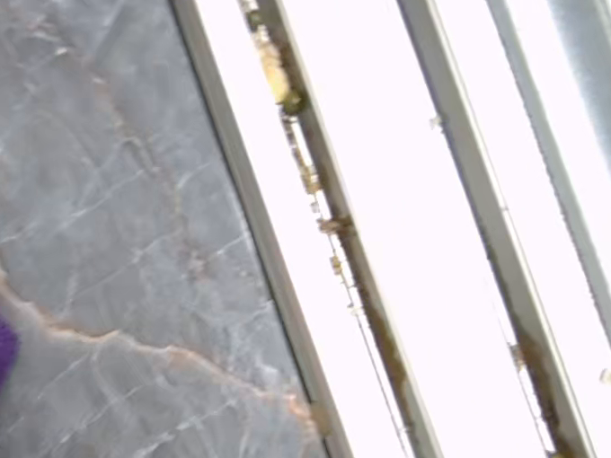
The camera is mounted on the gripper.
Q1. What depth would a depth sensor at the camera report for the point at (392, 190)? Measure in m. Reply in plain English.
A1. Roughly 0.158 metres from the viewpoint.

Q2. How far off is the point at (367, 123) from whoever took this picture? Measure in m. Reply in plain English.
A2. The point at (367, 123) sits about 0.159 metres away.

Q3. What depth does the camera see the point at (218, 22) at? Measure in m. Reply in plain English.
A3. Close to 0.156 metres.

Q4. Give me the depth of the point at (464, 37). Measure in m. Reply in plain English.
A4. Looks like 0.165 metres.

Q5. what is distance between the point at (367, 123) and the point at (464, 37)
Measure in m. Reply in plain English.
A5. My estimate is 0.026 metres.

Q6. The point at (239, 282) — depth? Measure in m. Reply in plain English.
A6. The camera is 0.149 metres from the point at (239, 282).

